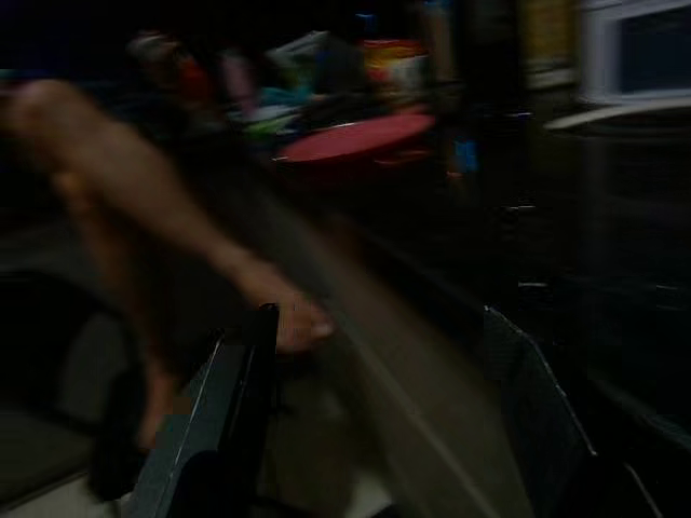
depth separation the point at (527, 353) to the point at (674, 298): 0.081 m
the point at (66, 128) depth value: 0.687 m
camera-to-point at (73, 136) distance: 0.688 m
